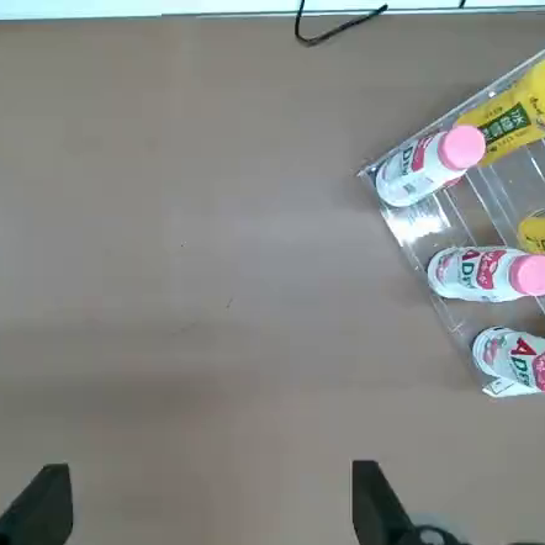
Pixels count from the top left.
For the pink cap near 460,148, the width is 4.2 cm.
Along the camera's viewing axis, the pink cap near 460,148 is 43.8 cm out.
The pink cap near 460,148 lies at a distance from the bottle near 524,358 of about 25.2 cm.
